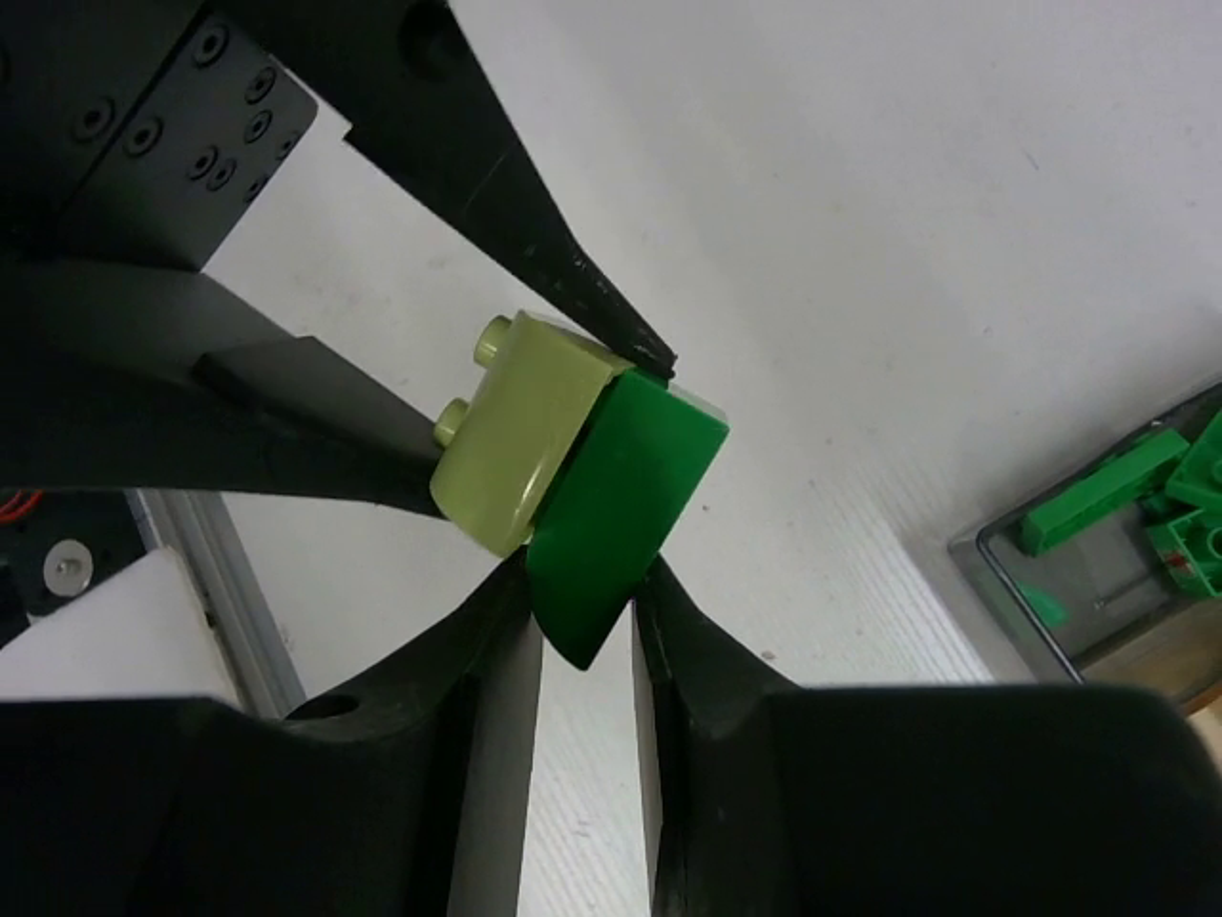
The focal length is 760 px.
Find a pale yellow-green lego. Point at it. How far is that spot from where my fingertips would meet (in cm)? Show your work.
Where the fingertips would meet: pixel (588, 561), depth ≈ 14.9 cm
Pale yellow-green lego: pixel (506, 440), depth ≈ 11.2 cm
Ahead = object depth − fingertip depth = 11.2 − 14.9 = -3.7 cm
Right of the fingertips ≈ -1.1 cm
Down from the fingertips ≈ -2.3 cm
Distance = √(ahead² + right² + down²) = √((-3.7)² + (-1.1)² + (-2.3)²) = 4.5 cm
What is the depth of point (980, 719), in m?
0.033
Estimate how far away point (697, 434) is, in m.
0.119
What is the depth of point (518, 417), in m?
0.111
